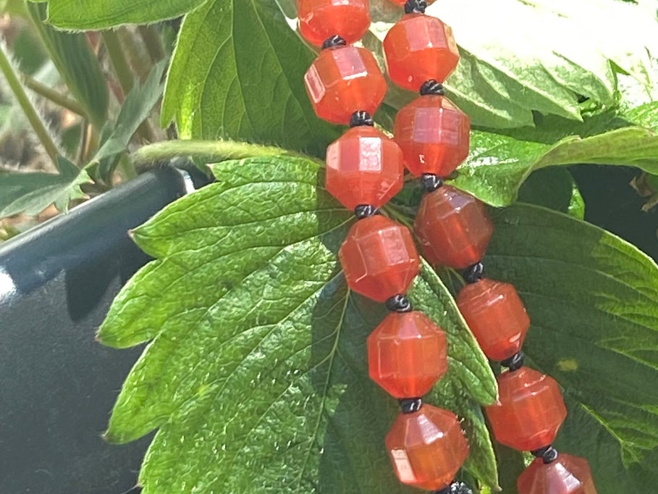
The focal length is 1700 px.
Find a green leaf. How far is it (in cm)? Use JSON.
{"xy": [272, 414], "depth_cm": 20.4}
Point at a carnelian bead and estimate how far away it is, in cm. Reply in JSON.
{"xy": [427, 448], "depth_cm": 19.9}
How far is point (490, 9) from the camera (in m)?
0.219
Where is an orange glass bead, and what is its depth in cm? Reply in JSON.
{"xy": [380, 258], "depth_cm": 20.0}
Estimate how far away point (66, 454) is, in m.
0.202
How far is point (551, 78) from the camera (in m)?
0.205
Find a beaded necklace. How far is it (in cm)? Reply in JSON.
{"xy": [441, 219], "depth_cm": 20.6}
